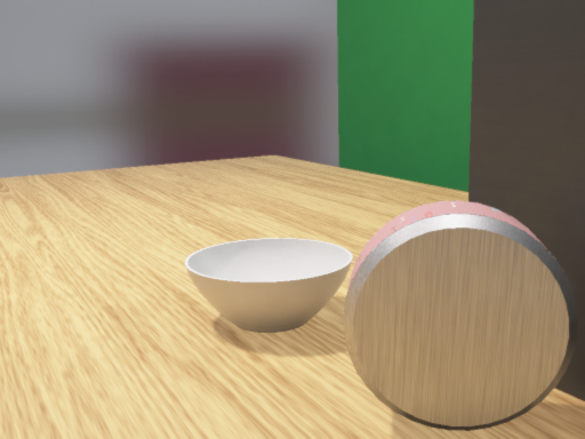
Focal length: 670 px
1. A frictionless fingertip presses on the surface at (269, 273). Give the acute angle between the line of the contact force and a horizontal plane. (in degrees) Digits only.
38
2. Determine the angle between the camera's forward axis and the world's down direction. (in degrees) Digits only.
78
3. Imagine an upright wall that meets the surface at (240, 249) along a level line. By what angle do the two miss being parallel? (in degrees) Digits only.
19
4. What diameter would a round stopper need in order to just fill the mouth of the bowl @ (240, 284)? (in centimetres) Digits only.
9.0
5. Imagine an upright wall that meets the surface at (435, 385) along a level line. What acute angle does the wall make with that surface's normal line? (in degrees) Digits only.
90
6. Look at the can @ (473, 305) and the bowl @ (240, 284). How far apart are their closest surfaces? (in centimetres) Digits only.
5.5
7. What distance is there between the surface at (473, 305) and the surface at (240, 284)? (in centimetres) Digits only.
12.9
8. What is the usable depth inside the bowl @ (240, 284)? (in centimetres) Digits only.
3.0
